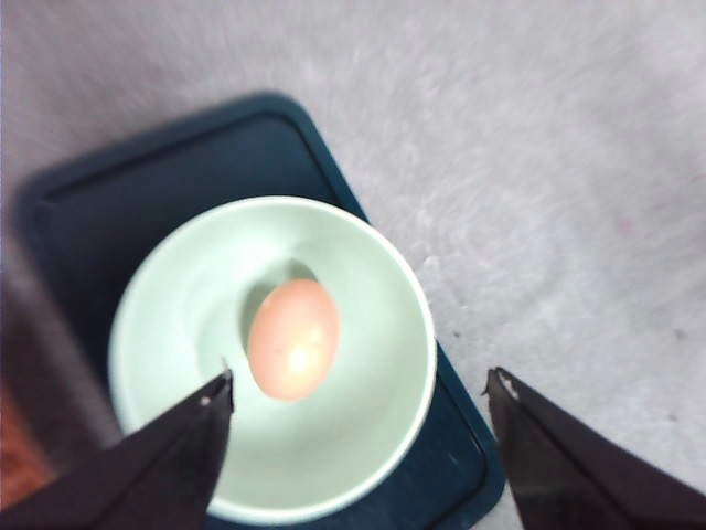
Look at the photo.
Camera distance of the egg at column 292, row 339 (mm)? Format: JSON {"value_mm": 255}
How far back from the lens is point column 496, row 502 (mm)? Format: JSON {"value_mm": 285}
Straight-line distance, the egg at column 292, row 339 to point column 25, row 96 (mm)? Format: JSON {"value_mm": 189}
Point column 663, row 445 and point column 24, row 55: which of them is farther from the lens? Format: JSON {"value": "point column 663, row 445"}
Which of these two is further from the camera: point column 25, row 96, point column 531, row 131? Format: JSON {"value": "point column 531, row 131"}
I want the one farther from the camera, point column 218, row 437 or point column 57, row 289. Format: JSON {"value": "point column 57, row 289"}
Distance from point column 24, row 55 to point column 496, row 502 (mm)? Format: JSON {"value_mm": 355}
